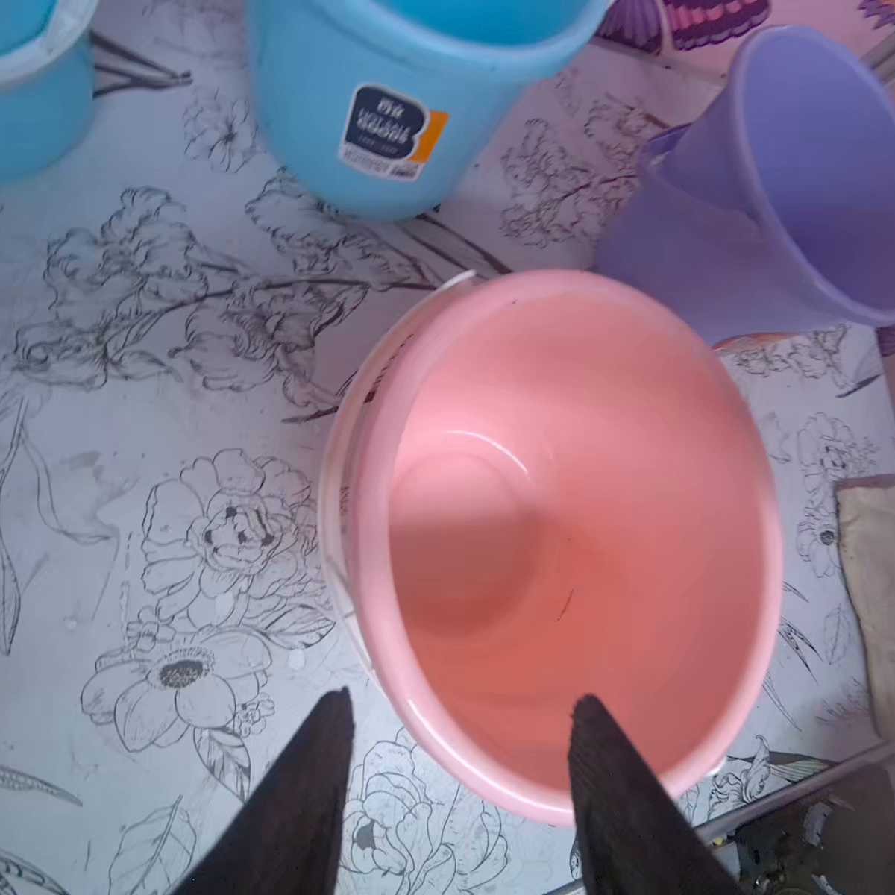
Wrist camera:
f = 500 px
Q1. Figure out if the end effector must move up or down in its own image frame to point at the sky-blue bucket seen at (391, 85).
Options: up | down
A1. up

Q2. How far is the salmon-pink bucket seen at (550, 535) from where the fingertips are?
Options: 6in | 21in | 39in | 11in
A2. 11in

Q3. The sky-blue bucket seen at (391, 85): still ahead of the fingertips after they advance 7in in the direction they face?
Options: Yes | No
A3. Yes

Q4. Check: the sky-blue bucket seen at (391, 85) lies to the left of the end effector?
Options: No | Yes
A4. Yes

